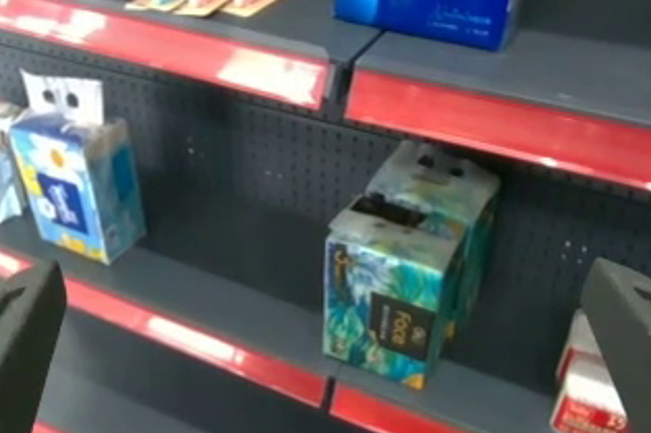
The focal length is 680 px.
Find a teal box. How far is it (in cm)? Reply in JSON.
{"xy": [390, 264], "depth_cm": 69.4}
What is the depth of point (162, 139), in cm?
106.2
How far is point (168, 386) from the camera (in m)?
1.24
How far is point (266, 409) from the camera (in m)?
1.20
